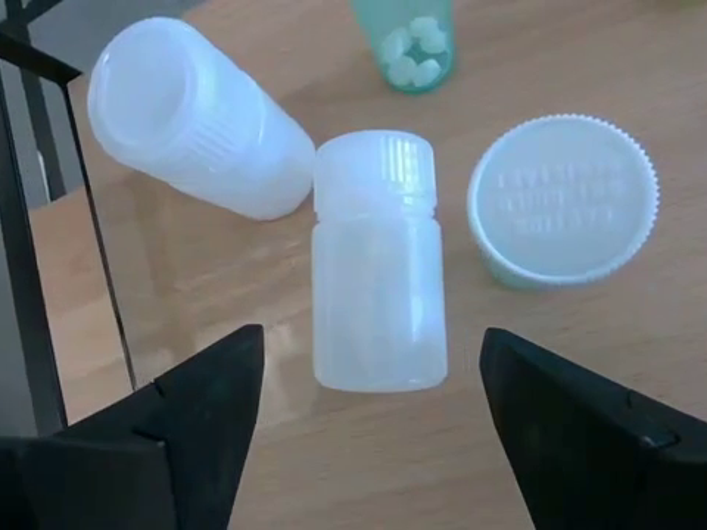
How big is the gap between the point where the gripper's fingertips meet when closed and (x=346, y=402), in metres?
0.037

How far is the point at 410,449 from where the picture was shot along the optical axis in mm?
134

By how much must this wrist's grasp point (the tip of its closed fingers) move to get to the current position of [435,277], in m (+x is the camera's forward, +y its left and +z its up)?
(0.001, -0.014, 0.017)

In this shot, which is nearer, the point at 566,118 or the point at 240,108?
the point at 566,118

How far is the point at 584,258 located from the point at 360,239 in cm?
5.0

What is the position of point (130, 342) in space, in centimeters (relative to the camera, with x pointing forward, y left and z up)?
(16.2, 7.8, -2.7)

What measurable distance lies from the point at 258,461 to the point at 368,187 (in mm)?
92

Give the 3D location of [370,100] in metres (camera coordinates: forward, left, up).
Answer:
(0.145, -0.005, 0.050)

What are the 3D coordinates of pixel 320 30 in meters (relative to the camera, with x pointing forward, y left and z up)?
(0.152, 0.011, 0.075)

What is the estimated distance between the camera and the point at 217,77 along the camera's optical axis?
0.314 ft

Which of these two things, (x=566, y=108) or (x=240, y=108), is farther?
(x=566, y=108)

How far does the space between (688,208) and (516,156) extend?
0.074 m

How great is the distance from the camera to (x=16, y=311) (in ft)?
0.437

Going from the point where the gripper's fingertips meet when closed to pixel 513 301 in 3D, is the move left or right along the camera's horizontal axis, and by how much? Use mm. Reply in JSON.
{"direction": "right", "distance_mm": 38}

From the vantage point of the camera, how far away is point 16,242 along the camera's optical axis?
13.7 cm

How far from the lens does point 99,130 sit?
0.098 metres

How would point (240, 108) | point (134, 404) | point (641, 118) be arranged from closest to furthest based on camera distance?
point (134, 404) → point (240, 108) → point (641, 118)

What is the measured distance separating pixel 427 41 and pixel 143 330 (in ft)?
0.423

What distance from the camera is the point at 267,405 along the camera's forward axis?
0.146m

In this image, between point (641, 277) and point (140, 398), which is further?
point (641, 277)

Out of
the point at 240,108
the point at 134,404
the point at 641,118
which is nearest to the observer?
the point at 134,404

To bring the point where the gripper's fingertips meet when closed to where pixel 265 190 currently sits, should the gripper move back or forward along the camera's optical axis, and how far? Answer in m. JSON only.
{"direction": "forward", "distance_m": 0.018}

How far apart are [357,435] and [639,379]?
7.5 centimetres

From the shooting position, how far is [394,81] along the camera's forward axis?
13.9 centimetres

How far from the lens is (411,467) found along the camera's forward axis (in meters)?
0.133

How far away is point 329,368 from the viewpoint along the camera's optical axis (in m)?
0.112

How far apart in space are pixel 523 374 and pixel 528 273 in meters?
0.022
